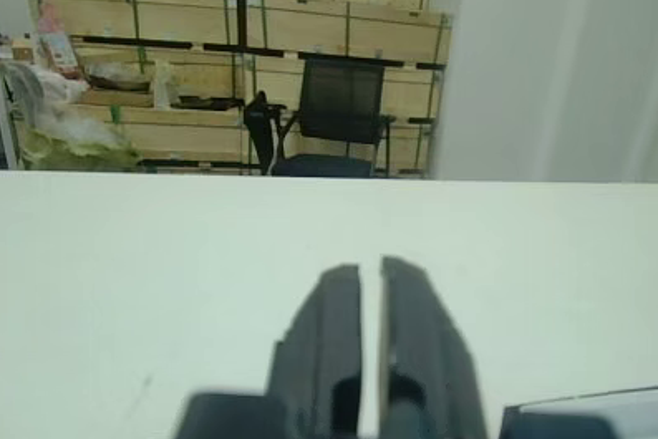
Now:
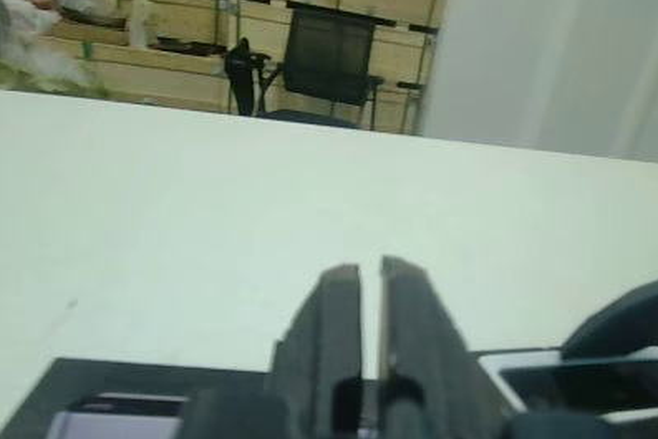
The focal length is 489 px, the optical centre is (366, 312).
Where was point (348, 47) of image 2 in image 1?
[360, 90]
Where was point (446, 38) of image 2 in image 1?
[453, 74]
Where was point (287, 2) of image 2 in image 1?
[299, 53]
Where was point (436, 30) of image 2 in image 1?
[443, 66]
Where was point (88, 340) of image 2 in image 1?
[158, 411]
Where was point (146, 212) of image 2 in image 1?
[193, 282]
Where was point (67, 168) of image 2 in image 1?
[118, 243]
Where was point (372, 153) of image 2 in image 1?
[392, 200]
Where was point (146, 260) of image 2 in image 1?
[199, 330]
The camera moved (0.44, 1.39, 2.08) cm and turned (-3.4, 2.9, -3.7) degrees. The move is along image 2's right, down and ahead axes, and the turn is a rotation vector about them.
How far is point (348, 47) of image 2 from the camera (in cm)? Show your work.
In image 1: (360, 90)
Lens distortion: small
With the camera's turn undone = (360, 90) rotated by (3.4, -2.9, 3.7) degrees = (350, 53)
Disparity in y = 53 − 47 = 6 px, too small to triangulate
Depth by eye ≈ 205.2 cm
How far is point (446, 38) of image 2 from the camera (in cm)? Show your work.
In image 1: (453, 74)
Lens distortion: small
With the camera's turn undone = (453, 74) rotated by (3.4, -2.9, 3.7) degrees = (446, 45)
Disparity in y = 45 − 38 = 7 px, too small to triangulate
Depth by eye ≈ 219.8 cm
